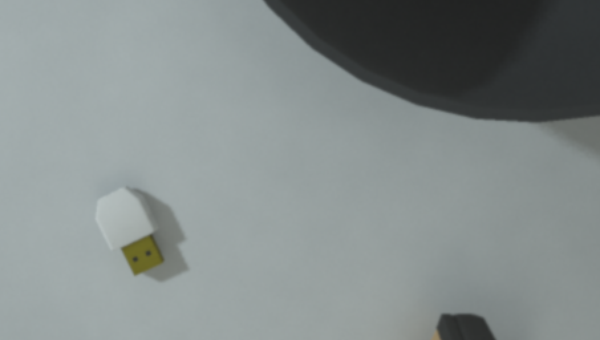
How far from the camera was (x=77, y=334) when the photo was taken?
21.3 cm

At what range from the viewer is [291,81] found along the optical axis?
0.208 meters

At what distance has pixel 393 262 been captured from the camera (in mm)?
219

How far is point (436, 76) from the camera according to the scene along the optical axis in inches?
6.81

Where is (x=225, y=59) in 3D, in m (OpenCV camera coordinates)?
(-0.027, -0.040, 0.205)

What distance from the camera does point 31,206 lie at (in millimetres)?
206

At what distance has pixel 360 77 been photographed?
14.0 cm

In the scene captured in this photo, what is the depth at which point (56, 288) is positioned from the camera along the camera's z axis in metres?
0.210

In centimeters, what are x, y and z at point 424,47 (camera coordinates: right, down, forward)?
(3.9, -3.9, 18.7)

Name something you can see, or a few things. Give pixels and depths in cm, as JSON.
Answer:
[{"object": "plug", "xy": [129, 229], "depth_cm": 20.3}]

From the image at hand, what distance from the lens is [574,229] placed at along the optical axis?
22.3 cm
